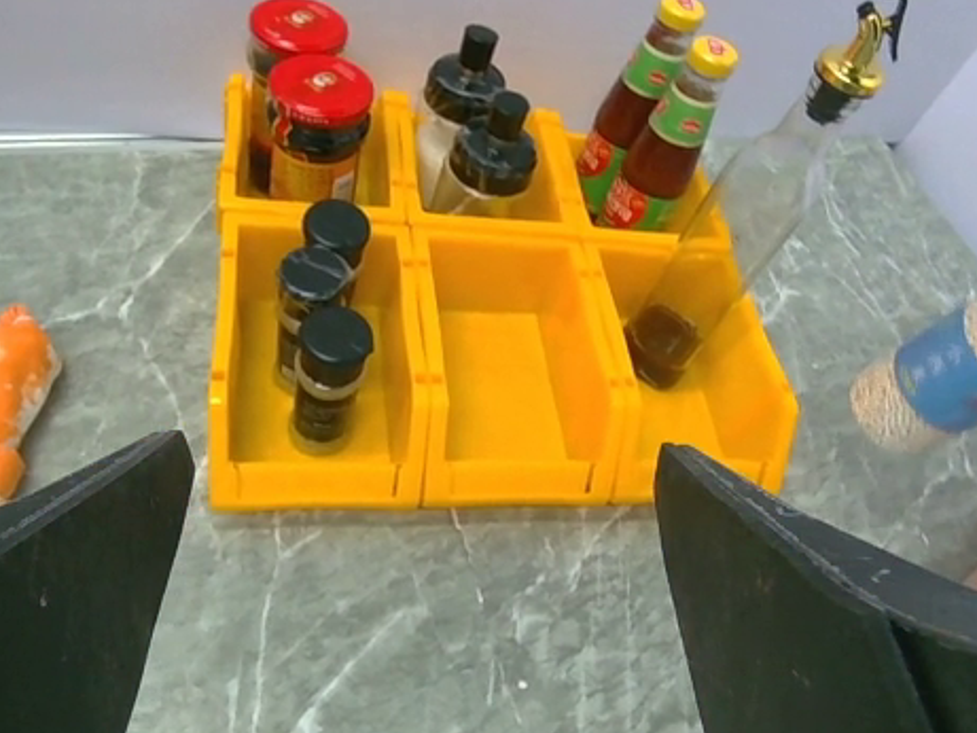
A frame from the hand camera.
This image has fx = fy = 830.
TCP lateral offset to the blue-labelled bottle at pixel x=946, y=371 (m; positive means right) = 0.26
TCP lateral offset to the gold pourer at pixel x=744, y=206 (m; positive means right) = 0.17
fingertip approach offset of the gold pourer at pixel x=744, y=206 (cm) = 30
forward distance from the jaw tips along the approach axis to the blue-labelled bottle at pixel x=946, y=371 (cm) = 19
